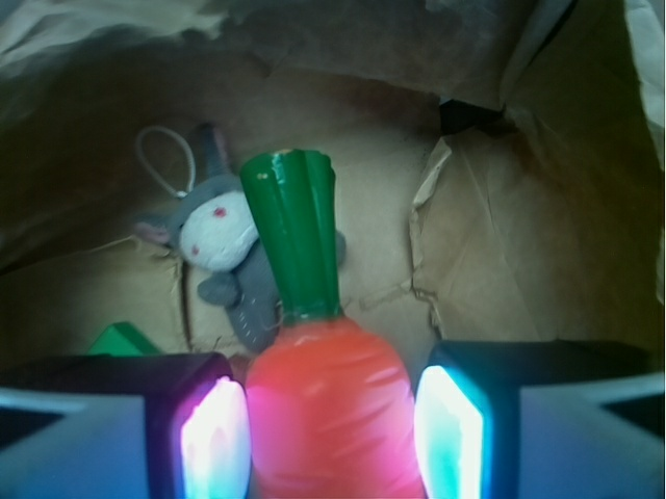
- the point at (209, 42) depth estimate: 10.2 cm
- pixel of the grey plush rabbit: (225, 243)
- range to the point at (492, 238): 16.6 cm
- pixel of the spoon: not visible
